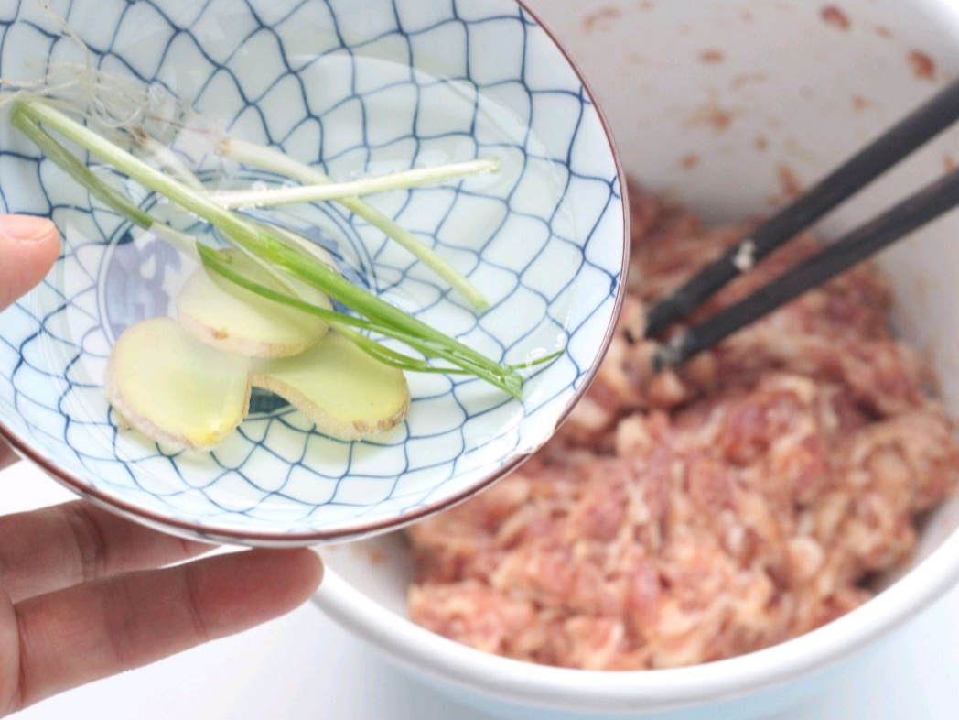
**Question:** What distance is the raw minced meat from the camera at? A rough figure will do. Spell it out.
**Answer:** Thirty-eight centimetres.

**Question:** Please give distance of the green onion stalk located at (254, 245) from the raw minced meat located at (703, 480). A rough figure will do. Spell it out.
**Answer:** Thirteen centimetres.

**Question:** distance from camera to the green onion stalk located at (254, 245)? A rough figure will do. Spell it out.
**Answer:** Twenty-nine centimetres.

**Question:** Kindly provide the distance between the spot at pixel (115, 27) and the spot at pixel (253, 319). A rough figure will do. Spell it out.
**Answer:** Six centimetres.

